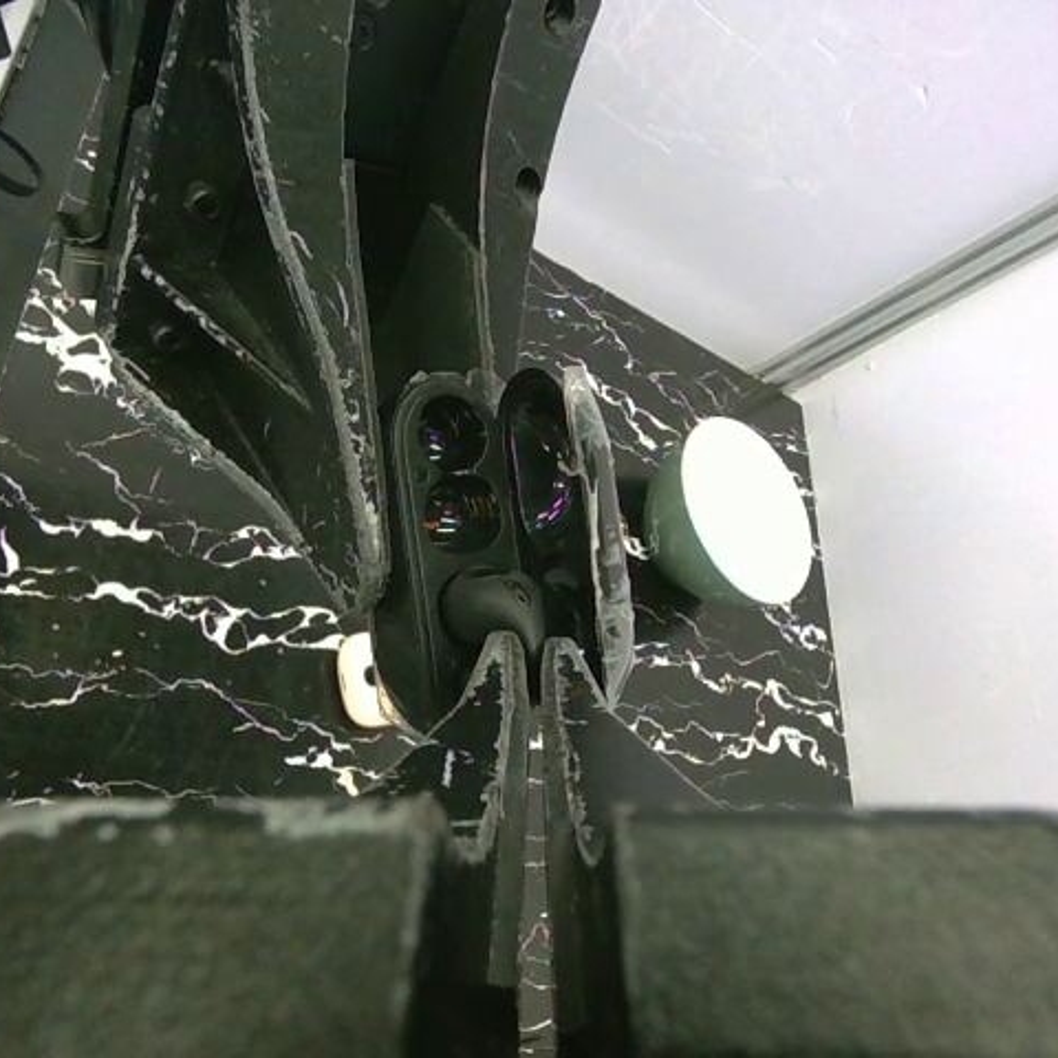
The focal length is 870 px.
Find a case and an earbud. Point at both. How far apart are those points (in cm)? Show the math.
Case: pixel (541, 463), depth ≈ 15.8 cm
Earbud: pixel (494, 602), depth ≈ 14.8 cm
Difference in the image plane ≈ 2.6 cm
Depth difference = 15.8 − 14.8 = 1.0 cm
Distance = √(difference in the image plane² + depth difference²) = √(2.6² + 1.0²) = 2.8 cm
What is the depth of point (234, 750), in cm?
44.1
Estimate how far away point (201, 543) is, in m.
0.47
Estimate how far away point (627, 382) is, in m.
0.76
